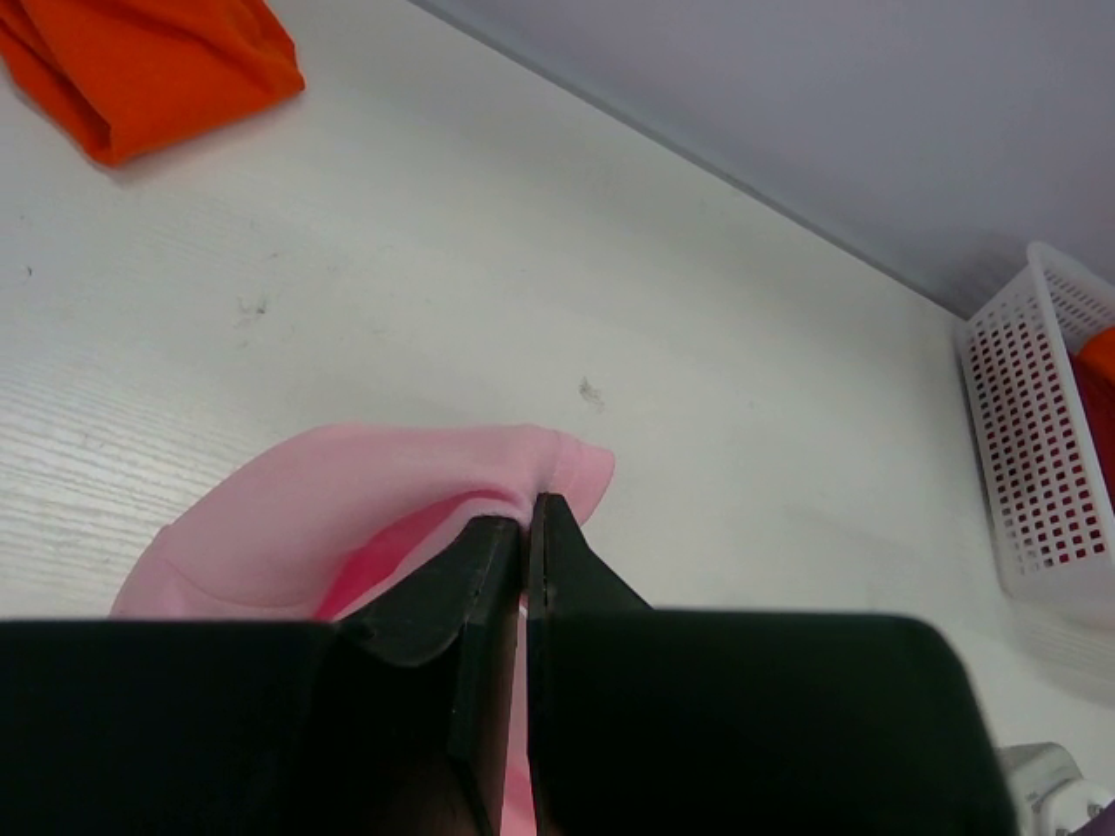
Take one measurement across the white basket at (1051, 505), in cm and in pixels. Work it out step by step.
Actual size ≈ 31.0 cm
Edge pixels: (1036, 244), (1036, 601)
Apparent size = 601 - 244 = 357 px
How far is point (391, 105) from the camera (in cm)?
43.1
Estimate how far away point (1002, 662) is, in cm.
51.9
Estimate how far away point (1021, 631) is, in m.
0.546
